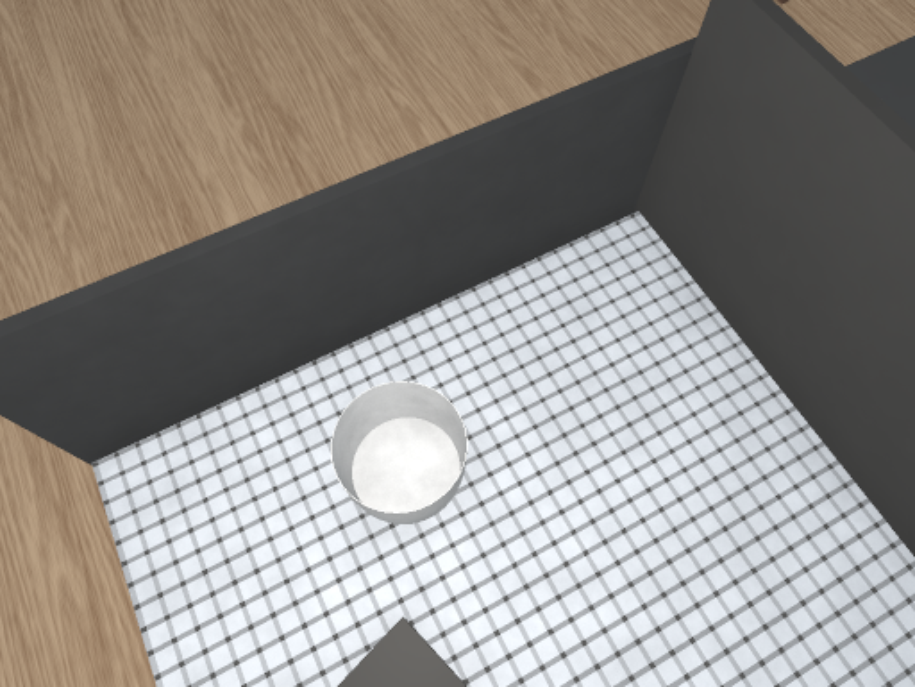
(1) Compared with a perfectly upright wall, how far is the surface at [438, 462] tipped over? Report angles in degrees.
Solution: 90°
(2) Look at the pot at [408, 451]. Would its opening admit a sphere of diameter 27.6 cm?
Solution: No
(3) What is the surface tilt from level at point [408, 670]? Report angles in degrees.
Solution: 0°
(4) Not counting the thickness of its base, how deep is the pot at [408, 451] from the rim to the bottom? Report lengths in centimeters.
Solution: 11.2 cm
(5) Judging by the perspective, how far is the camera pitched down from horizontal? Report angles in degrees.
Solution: 64°
